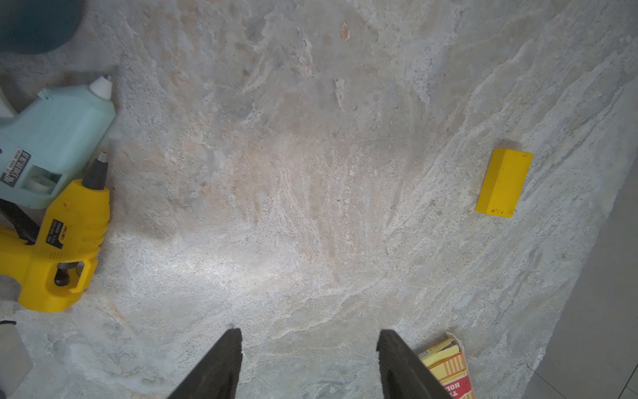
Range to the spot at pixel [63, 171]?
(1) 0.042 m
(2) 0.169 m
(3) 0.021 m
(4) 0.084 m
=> 2
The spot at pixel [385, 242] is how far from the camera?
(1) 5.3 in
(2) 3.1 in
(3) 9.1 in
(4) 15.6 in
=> 3
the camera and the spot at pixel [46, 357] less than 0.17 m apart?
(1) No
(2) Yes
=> 1
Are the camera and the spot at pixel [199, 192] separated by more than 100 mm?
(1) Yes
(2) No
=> 1
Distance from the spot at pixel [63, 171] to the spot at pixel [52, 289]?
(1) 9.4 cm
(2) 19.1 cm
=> 1
